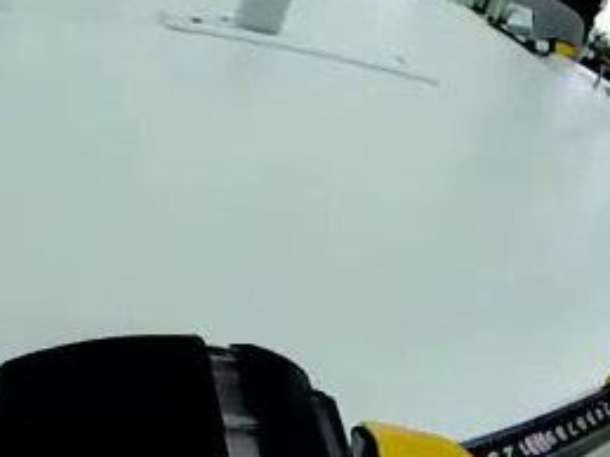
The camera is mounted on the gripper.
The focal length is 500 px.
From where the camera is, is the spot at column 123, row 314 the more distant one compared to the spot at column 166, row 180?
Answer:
No
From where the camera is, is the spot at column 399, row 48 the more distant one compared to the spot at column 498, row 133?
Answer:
Yes
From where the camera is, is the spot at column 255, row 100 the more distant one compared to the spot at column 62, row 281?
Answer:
Yes
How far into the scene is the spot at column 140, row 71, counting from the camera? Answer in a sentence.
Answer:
It's about 12.7 in away.
